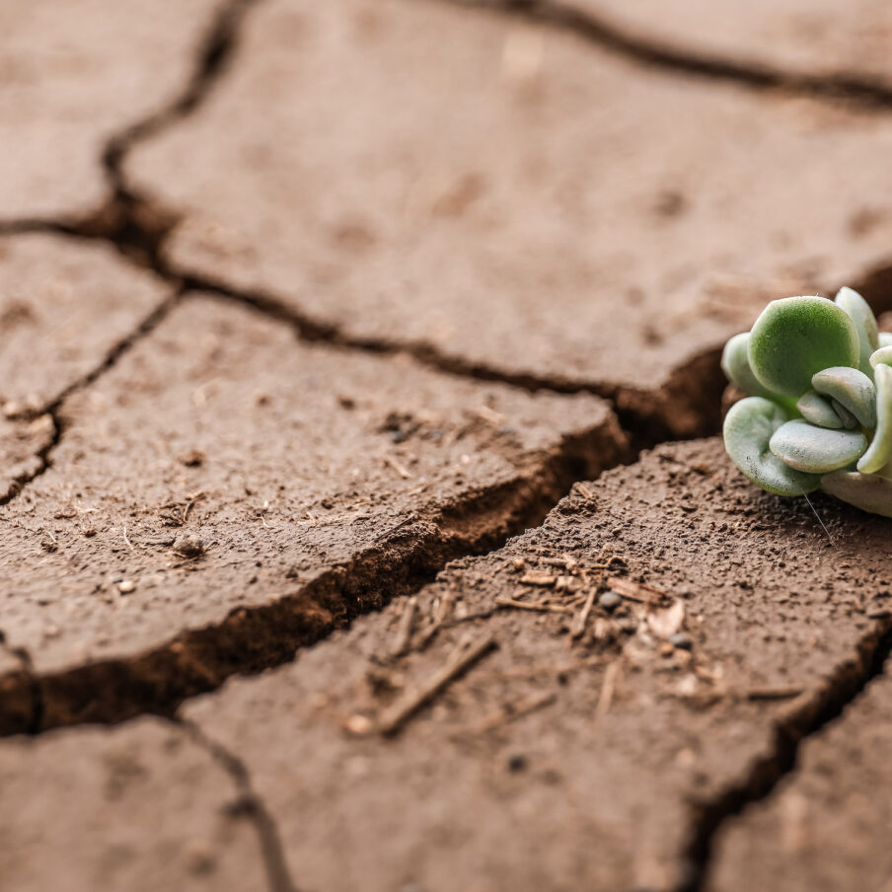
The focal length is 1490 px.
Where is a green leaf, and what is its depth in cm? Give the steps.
Pixel: (800, 342)
Edges: (751, 367), (851, 320)
Size in pixels = sqrt((851 - 751)^2 + (367 - 320)^2) = 110 px
Actual size ≈ 1.3 cm
Depth = focal length * actual size / size in pixels = 1490 * 1.3 / 110 = 17.6 cm
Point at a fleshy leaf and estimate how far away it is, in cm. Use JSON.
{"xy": [879, 493], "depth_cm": 17.6}
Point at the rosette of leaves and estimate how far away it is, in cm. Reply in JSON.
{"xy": [830, 404], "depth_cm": 17.9}
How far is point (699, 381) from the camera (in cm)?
21.8
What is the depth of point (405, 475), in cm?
19.6
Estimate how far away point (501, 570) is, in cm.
17.9
